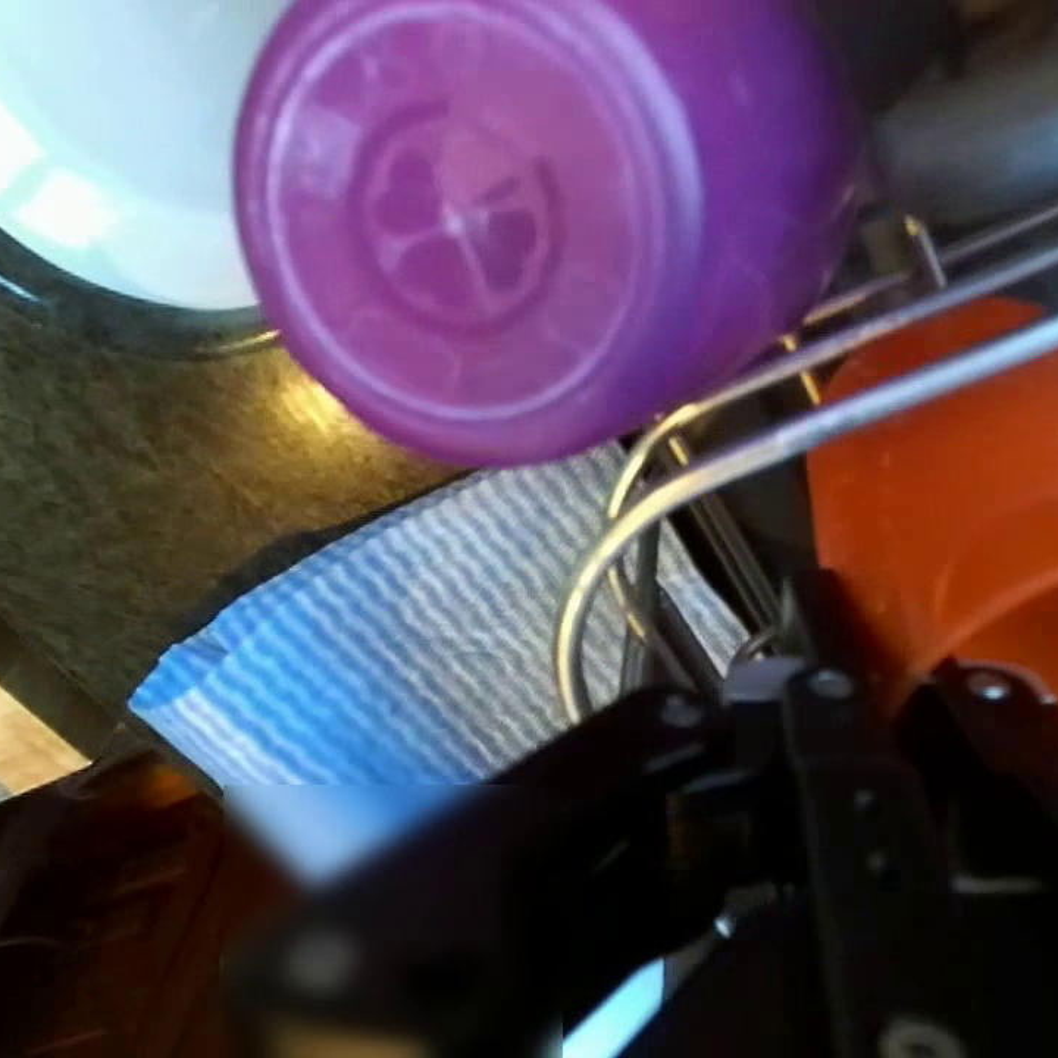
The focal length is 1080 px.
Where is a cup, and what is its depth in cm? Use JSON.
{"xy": [547, 178], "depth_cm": 11.1}
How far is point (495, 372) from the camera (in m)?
0.12
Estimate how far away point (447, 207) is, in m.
0.11
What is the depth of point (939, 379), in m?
0.14
